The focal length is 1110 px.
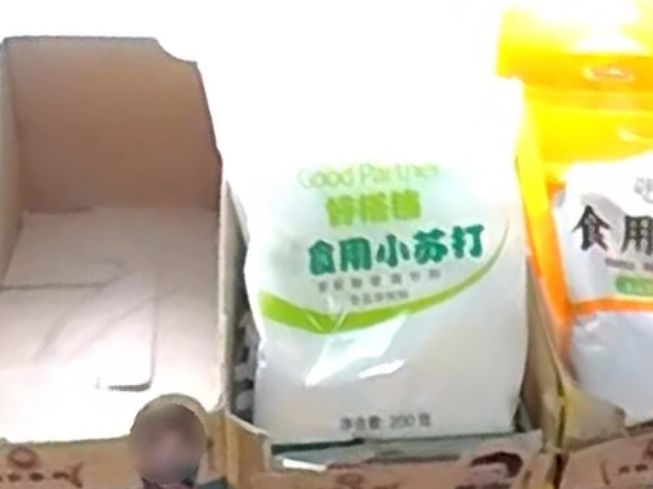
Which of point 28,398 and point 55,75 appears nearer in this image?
point 28,398

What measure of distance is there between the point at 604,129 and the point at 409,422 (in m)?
0.19

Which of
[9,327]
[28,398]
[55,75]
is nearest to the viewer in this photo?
[28,398]

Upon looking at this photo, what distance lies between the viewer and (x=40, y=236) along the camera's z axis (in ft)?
2.22

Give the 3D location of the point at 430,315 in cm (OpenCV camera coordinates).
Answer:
(4.9, 3.3, 51.5)

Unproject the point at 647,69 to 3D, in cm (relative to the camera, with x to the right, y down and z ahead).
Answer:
(18.0, -9.8, 61.5)

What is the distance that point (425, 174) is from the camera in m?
0.52

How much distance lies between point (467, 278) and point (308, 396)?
92 millimetres

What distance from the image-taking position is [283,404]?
1.646 ft

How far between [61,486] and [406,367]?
0.521ft

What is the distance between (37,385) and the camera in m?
0.55

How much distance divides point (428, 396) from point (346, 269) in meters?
0.07

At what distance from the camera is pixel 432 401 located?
50.4cm

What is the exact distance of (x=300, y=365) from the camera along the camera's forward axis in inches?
19.98

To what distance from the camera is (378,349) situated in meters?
0.51

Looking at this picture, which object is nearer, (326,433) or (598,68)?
(326,433)

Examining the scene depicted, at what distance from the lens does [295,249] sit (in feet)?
1.68

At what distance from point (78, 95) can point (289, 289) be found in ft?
0.83

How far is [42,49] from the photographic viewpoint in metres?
0.66

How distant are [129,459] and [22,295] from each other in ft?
0.57

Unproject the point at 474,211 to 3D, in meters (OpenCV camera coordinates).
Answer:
(0.070, -0.015, 0.518)

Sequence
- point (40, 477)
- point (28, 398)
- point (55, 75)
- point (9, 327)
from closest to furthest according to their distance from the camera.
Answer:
point (40, 477)
point (28, 398)
point (9, 327)
point (55, 75)

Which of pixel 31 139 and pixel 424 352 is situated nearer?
pixel 424 352
